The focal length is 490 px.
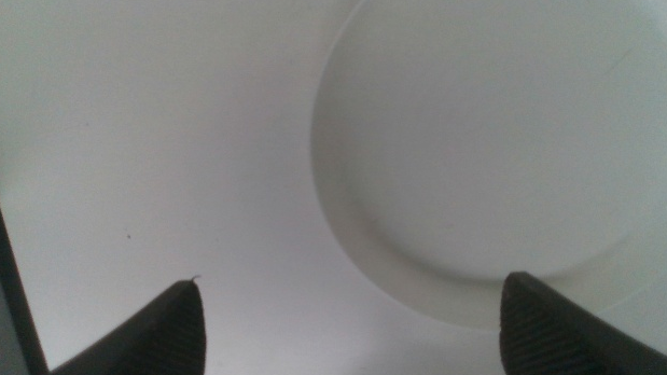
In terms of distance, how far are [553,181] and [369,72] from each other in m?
0.10

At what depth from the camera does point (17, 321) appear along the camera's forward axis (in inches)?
10.10

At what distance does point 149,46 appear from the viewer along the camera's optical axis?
0.21 m

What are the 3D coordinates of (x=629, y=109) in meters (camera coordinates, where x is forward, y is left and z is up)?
(0.217, -0.132, 0.035)

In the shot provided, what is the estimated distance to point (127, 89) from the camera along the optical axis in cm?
22.0

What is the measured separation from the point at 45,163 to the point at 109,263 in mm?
56

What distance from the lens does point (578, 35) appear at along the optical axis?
0.683ft

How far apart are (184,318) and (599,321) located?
0.273ft

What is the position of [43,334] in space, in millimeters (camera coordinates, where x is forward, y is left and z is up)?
(259, 152, -77)

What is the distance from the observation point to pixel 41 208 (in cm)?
23.8

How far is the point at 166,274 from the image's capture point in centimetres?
24.7

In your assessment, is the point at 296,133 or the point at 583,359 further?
the point at 296,133

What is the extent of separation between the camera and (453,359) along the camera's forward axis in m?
0.26

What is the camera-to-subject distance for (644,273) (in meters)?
0.23

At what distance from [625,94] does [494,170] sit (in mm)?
65

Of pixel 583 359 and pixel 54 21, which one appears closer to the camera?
pixel 583 359

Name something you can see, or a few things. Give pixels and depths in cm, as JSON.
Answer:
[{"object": "white bowl", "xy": [497, 147], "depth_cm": 22.3}]

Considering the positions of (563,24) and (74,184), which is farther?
(74,184)
